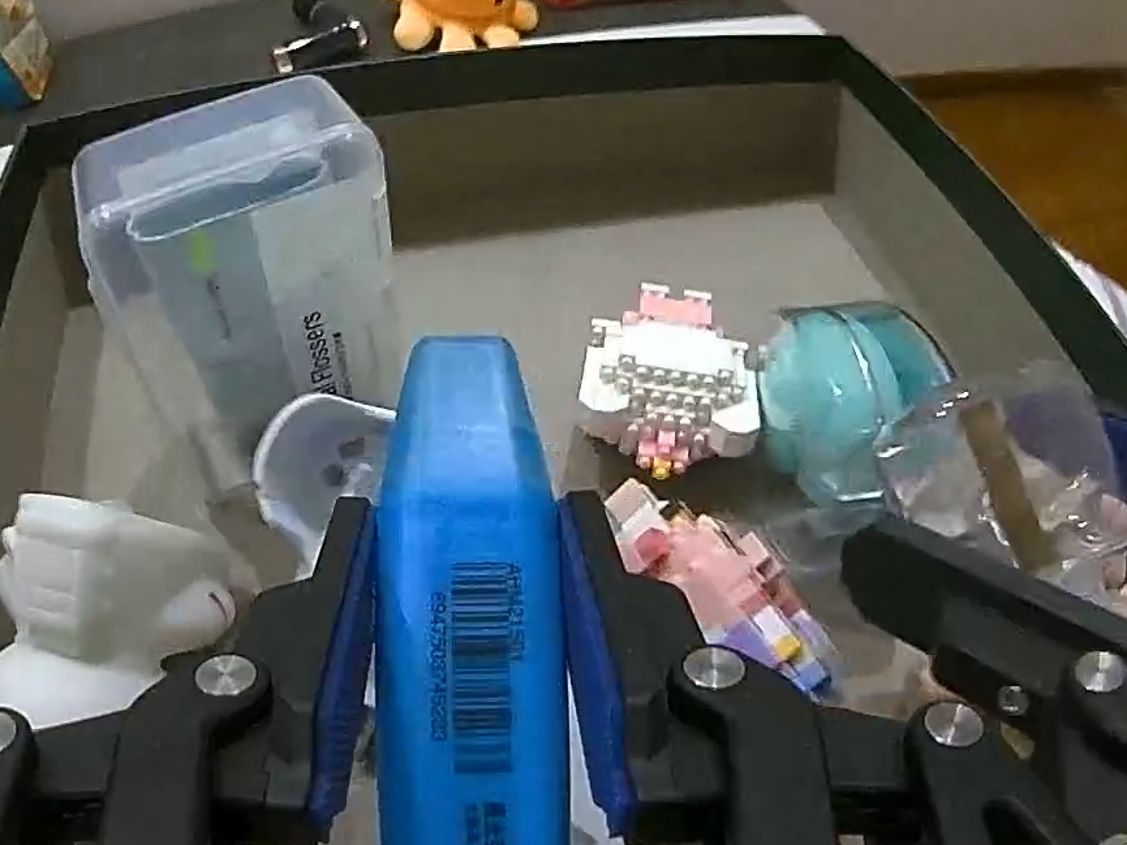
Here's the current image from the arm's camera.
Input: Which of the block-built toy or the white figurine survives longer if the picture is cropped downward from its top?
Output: the white figurine
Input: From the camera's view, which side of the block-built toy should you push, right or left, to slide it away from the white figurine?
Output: left
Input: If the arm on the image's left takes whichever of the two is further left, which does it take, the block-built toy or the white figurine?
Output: the white figurine
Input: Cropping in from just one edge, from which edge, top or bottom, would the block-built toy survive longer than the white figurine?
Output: bottom
